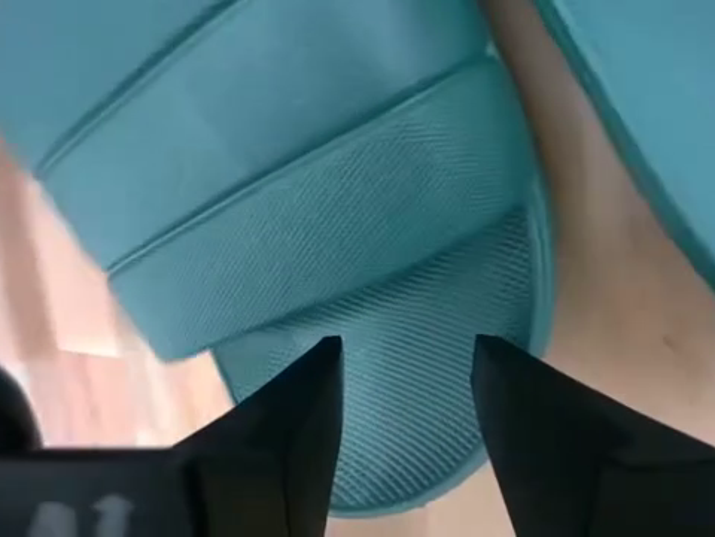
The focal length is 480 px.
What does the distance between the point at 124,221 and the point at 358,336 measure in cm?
6.7

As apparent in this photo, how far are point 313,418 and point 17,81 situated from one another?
0.120 metres

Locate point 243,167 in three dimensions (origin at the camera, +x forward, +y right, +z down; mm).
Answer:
(110, -26, -23)

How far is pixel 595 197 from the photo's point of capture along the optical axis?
0.353 ft

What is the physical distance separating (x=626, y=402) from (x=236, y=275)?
0.099 metres

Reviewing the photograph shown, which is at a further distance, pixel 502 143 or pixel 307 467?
pixel 502 143

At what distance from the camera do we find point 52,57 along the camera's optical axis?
0.389 ft

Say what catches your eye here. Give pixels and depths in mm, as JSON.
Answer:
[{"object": "teal slide", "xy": [332, 224], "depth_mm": 109}]

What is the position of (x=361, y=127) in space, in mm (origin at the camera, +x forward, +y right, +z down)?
(100, 1, -29)

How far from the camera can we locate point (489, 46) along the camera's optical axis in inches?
3.86

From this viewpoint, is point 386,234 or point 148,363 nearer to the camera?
point 386,234

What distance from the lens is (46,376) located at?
0.231m

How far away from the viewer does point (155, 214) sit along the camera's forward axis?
12.1cm

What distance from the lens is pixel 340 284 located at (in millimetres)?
115

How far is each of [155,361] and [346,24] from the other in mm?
150

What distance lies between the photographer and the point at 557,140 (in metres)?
0.109

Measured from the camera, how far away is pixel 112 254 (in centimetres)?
12.9
